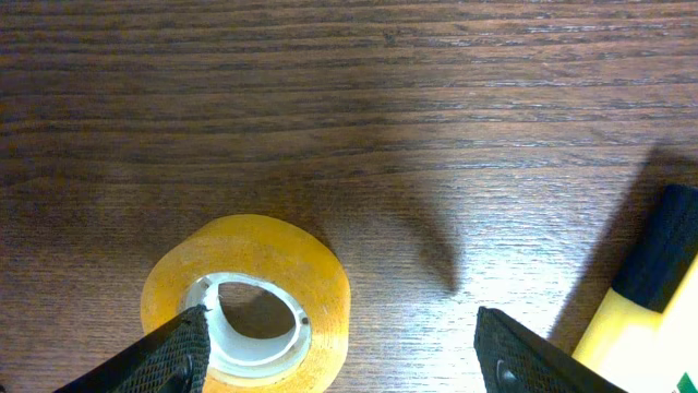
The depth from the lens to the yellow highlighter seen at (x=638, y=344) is 3.8 inches.
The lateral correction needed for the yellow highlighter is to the right.
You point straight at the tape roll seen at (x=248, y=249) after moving 1.0 inches to the left and 0.8 inches up.
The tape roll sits 3.5 inches from the camera.
